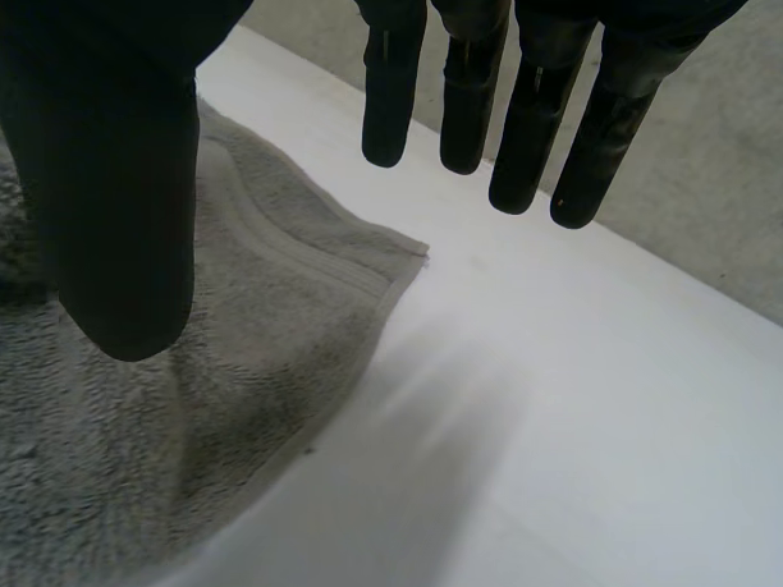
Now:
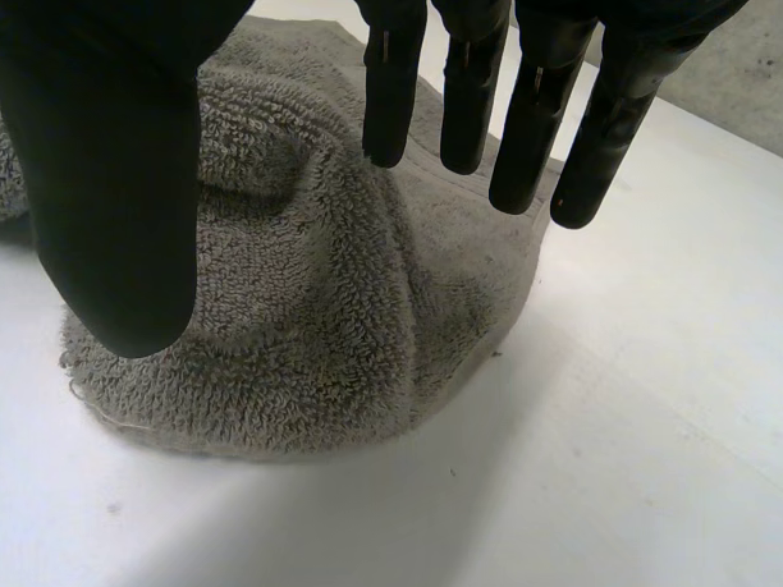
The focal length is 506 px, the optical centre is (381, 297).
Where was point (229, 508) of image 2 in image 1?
out of view
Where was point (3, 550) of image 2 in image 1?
out of view
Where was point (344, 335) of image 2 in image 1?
[89, 449]
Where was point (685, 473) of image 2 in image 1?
[498, 577]
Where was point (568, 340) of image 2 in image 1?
[393, 432]
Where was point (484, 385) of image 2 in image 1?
[286, 490]
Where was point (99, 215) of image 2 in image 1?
on the gripper
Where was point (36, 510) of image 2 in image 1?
out of view
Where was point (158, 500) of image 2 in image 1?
out of view
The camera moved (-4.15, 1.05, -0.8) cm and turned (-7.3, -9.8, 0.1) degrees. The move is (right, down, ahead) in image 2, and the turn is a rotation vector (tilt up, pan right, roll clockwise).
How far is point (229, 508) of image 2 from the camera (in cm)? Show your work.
Match in image 1: out of view, so can't triangulate
Estimated depth ≈ 13.4 cm
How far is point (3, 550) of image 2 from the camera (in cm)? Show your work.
Match in image 1: out of view, so can't triangulate
Estimated depth ≈ 11.5 cm
